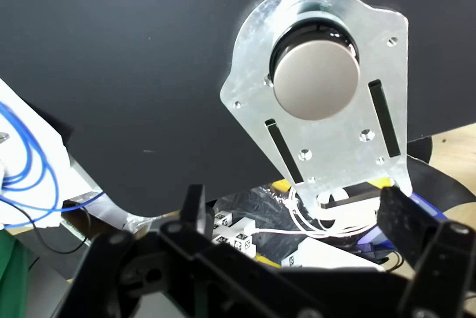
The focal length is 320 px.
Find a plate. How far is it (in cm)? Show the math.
Location: (336, 139)
Endpoints: (225, 105), (407, 101)
Span in pixels = sqrt((407 - 225)^2 + (105 - 101)^2) = 182 px
True span ≈ 18.6 cm
Depth = focal length * true span / span in pixels = 320 * 18.6 / 182 = 32.7 cm
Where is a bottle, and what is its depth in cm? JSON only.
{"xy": [314, 74], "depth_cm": 20.7}
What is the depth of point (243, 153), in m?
0.41
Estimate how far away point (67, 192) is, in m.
0.54
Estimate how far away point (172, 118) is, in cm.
40.1
